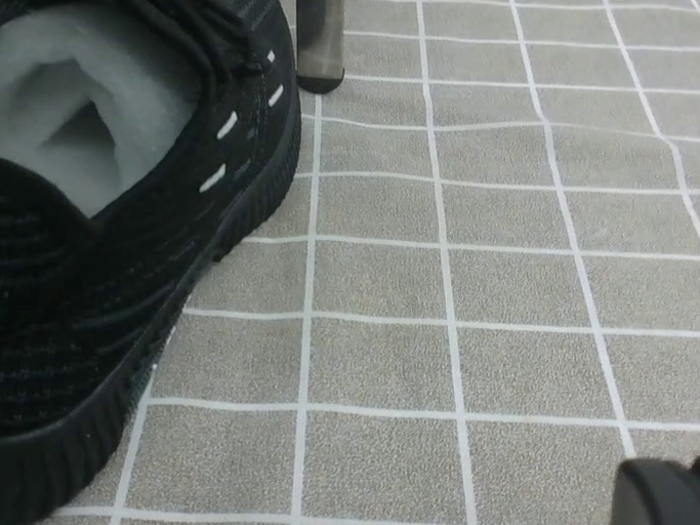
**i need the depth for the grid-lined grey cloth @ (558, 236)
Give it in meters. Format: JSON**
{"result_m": 0.350}

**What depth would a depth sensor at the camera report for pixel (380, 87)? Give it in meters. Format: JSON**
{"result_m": 0.423}

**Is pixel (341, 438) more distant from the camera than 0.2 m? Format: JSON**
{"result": true}

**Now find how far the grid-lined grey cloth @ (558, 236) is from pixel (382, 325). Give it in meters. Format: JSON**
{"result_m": 0.084}

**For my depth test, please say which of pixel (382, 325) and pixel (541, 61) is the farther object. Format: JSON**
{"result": "pixel (541, 61)"}

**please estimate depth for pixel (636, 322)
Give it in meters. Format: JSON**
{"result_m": 0.318}

